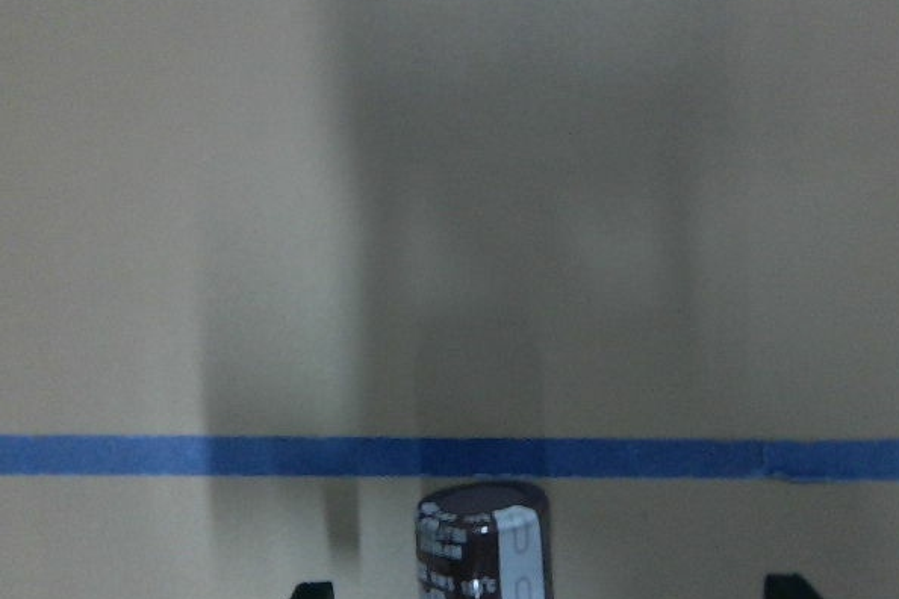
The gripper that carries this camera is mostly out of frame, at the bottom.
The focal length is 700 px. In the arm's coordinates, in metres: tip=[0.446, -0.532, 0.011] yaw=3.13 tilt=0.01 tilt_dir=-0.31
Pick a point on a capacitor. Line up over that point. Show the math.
Capacitor: at (482, 533)
Spot straight below the gripper: (542, 593)
Gap right in the image: about -0.013 m
Gap up in the image: about 0.021 m
Image right, in the arm's axes = (cos(yaw), sin(yaw)) = (cos(3.13), sin(3.13)) = (-1.000, 0.012)
Image up, in the arm's axes = (-sin(yaw), cos(yaw)) = (-0.012, -1.000)
Move = gap right * image right + gap up * image up = -0.013 * (-1.000, 0.012) + 0.021 * (-0.012, -1.000) = (0.013, -0.021) m
New position = tip + move = (0.446, -0.532) + (0.013, -0.021) = (0.459, -0.553) m
Distance to move = sqrt(0.013^2 + (-0.021)^2) = 0.025 m
Lined up before the move (within 0.02 m)? 0.025 >= 0.02, so no
